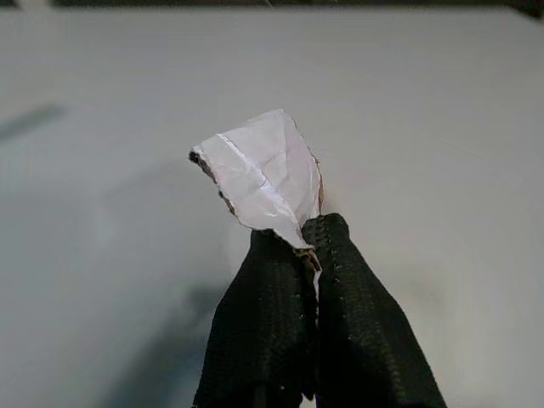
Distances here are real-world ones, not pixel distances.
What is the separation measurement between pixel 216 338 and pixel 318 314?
21mm

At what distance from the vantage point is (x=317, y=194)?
0.121 metres

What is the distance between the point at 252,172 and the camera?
3.47 inches

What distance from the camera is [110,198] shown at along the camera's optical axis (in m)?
0.222

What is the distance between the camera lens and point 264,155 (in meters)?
0.097

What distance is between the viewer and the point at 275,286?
65mm

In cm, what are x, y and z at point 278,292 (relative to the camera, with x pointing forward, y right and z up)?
(6.4, 0.1, -1.8)

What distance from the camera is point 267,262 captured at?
0.070m

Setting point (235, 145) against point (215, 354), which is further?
point (235, 145)

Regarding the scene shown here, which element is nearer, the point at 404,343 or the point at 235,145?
the point at 404,343

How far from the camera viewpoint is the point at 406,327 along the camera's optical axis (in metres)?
0.064

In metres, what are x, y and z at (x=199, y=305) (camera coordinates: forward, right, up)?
(0.172, -0.036, -0.054)

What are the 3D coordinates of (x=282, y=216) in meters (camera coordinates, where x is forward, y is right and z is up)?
(0.084, 0.003, -0.004)

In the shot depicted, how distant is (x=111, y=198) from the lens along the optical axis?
0.222 m

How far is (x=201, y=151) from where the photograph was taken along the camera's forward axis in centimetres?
8.1

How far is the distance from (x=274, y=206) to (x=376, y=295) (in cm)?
3.2

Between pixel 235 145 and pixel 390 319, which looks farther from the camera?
pixel 235 145

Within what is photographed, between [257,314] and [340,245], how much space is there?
0.082 ft
